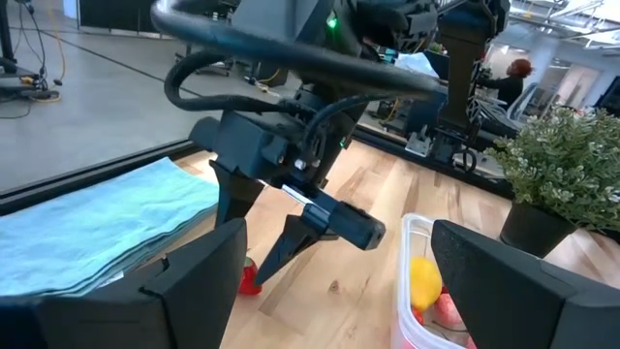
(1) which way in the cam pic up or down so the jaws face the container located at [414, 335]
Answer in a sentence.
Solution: To be aimed dead at the container located at [414, 335], I should move in my camera view down.
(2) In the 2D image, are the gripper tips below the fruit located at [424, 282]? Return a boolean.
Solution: False.
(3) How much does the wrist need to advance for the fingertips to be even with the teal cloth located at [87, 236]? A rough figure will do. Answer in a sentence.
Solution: Looking down the gripper's axis, the fingertips are behind the teal cloth by 0.15 metres.
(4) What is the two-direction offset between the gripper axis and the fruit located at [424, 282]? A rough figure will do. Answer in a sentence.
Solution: The gripper is lined up with the fruit located at [424, 282] once it moves 0.10 metres to the right and 0.14 metres down.
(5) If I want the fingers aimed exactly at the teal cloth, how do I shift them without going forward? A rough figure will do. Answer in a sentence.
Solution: To line the gripper up with the teal cloth, it should move 0.22 metres to the left and 0.09 metres down.
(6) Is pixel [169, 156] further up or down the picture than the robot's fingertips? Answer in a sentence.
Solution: Pixel [169, 156] is further up in the picture.
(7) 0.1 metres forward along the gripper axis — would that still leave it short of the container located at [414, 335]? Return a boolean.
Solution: false
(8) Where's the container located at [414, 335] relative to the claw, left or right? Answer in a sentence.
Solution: To center on the container located at [414, 335], the arm must translate right.
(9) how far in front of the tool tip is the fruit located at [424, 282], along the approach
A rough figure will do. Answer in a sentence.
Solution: The axial distance from the jaws to the fruit located at [424, 282] is 0.15 metres.
